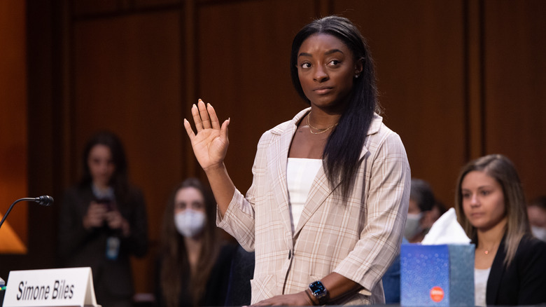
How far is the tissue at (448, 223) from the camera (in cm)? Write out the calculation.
Edge pixels: (421, 241), (470, 241)
Actual size ≈ 14.3 cm
Size in pixels = 470 − 421 = 49 px
Focal length ≈ 1450 px
Depth = focal length × actual size / size in pixels = 1450 × 14.3 / 49 = 423.2 cm
